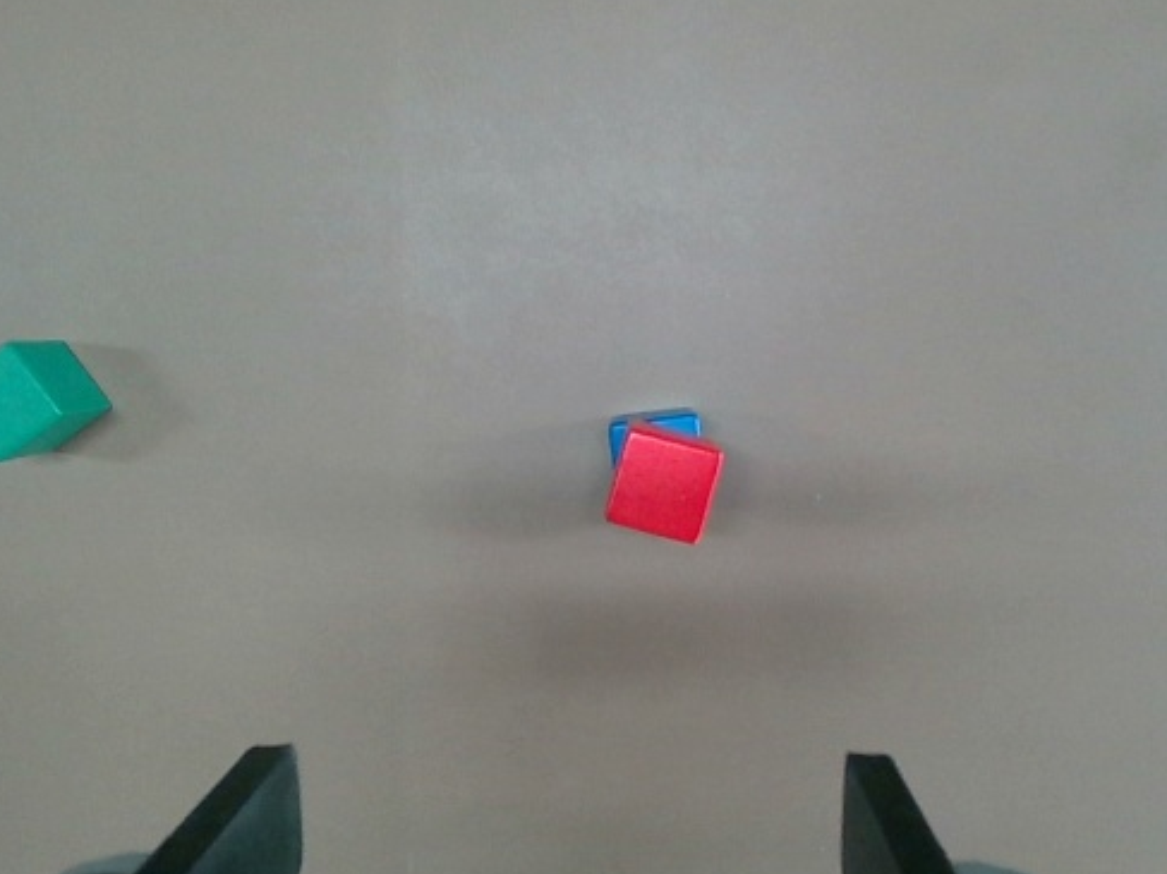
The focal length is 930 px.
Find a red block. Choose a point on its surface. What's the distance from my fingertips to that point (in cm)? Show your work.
Where the fingertips would meet: at (579, 772), depth ~ 16.4 cm
Red block: at (664, 487), depth ~ 46.2 cm
Forward = object depth - fingertip depth = 46.2 - 16.4 = 29.8 cm
Right of the fingertips ~ 2.3 cm
Down from the fingertips ~ -3.4 cm
Distance = sqrt(forward**2 + right**2 + down**2) = sqrt(29.8**2 + 2.3**2 + (-3.4)**2) = 30.1 cm
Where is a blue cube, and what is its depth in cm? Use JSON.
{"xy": [686, 425], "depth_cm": 50.5}
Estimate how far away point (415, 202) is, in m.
0.540
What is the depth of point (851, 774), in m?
0.142
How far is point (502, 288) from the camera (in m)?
0.546
